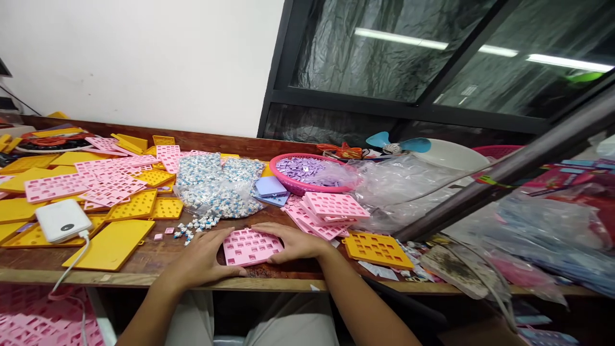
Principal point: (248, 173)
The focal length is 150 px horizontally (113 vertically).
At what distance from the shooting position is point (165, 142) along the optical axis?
0.80 meters

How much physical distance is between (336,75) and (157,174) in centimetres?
102.2

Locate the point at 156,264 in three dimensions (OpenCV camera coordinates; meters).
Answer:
(-0.191, 0.252, 0.317)

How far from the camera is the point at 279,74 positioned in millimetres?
626

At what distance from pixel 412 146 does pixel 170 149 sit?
3.670ft

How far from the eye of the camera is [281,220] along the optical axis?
1.548 ft

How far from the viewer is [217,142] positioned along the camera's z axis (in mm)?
786

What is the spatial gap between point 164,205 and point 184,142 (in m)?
0.48

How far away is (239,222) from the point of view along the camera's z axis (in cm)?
44.9

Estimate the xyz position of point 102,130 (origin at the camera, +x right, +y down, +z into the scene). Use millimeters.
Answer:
(-709, -277, 736)

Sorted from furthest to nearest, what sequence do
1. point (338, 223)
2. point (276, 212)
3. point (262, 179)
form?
point (262, 179)
point (276, 212)
point (338, 223)

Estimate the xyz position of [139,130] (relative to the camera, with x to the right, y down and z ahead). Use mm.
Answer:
(-540, -283, 752)

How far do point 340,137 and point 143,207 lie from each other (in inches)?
43.69

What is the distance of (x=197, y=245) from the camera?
11.99 inches

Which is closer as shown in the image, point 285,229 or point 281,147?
point 285,229

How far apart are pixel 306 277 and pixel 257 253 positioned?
4.62 inches

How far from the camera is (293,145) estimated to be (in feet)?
2.58

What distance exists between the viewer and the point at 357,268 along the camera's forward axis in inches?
14.19

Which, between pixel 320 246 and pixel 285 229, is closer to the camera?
pixel 320 246

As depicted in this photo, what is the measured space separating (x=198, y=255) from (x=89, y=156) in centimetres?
65.7

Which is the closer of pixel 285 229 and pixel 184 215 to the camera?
pixel 285 229

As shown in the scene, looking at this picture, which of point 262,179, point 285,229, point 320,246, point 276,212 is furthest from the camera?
point 262,179

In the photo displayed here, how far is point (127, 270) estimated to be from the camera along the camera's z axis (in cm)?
30.4
